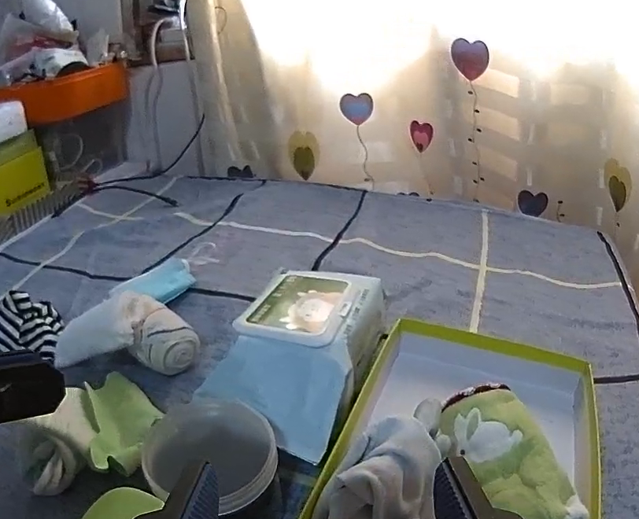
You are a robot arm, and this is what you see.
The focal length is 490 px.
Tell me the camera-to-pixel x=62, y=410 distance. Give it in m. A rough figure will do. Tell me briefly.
From the lens, pixel x=62, y=410 is about 0.26 m away.
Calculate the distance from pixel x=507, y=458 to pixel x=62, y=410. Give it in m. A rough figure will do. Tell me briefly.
A string stretched from pixel x=507, y=458 to pixel x=62, y=410 would measure 0.27 m.
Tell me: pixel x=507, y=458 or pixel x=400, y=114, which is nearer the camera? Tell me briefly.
Of pixel x=507, y=458 and pixel x=400, y=114, the shallower in depth is pixel x=507, y=458.
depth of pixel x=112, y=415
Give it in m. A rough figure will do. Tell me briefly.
Relative to the camera, pixel x=112, y=415 sits at a depth of 0.30 m.
